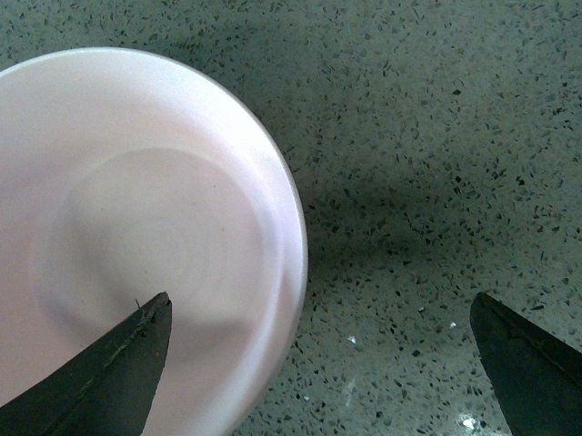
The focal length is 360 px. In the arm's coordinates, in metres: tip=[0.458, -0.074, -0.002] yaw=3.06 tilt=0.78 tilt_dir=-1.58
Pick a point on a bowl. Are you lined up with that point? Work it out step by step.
Bowl: at (136, 227)
Going straight down, the gripper lands at: (318, 306)
Offset right in the picture ≈ -0.068 m
Offset up in the picture ≈ 0.028 m
Picture right, in the arm's axes = (cos(yaw), sin(yaw)) = (cos(3.06), sin(3.06)) = (-0.997, 0.082)
Picture up, in the arm's axes = (-sin(yaw), cos(yaw)) = (-0.082, -0.997)
Move = offset right × picture right + offset up × picture up = -0.068 × (-0.997, 0.082) + 0.028 × (-0.082, -0.997) = (0.066, -0.033) m
New position = tip + move = (0.458, -0.074) + (0.066, -0.033) = (0.524, -0.107) m
Distance to move = √(0.066² + (-0.033)²) = 0.074 m
Lined up (within 0.02 m)? 0.074 ≥ 0.02, so no
